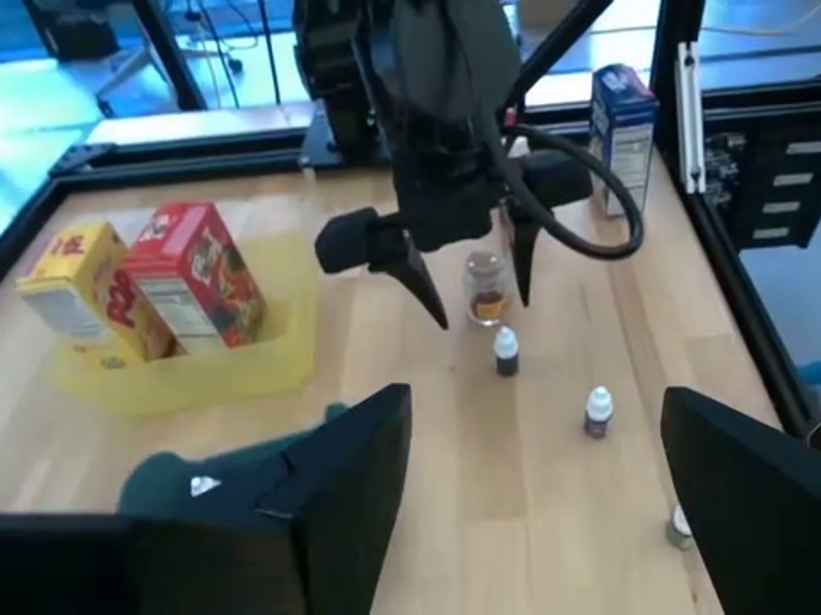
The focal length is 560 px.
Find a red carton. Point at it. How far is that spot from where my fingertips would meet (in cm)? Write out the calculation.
Where the fingertips would meet: pixel (535, 409), depth ≈ 11.0 cm
Red carton: pixel (183, 265), depth ≈ 39.0 cm
Ahead = object depth - fingertip depth = 39.0 - 11.0 = 28.0 cm
Right of the fingertips ≈ -22.3 cm
Down from the fingertips ≈ -5.3 cm
Straight-line distance = √(ahead² + right² + down²) = √(28.0² + (-22.3)² + (-5.3)²) = 36.2 cm
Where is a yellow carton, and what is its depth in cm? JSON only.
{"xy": [77, 289], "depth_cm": 37.8}
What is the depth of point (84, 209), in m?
0.65
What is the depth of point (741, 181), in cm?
68.9
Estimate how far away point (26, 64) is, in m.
3.15
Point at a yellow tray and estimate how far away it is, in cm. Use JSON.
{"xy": [189, 381], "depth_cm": 41.7}
